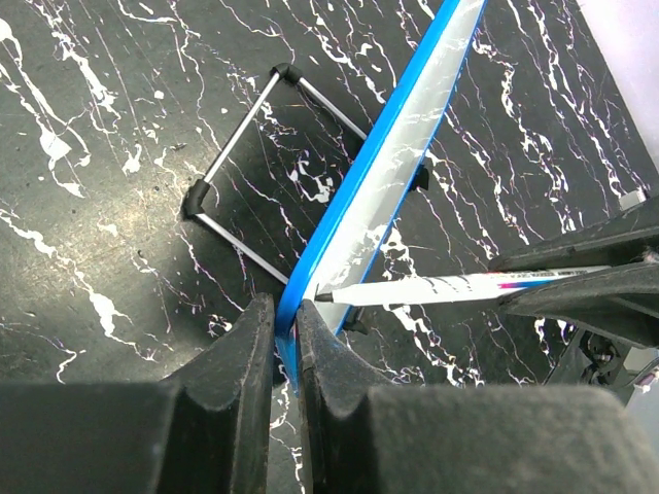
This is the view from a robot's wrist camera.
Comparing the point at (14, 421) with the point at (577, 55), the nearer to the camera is the point at (14, 421).
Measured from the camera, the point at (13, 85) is 257 mm away.
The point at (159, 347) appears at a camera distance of 286 mm.
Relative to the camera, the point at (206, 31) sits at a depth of 332 mm.
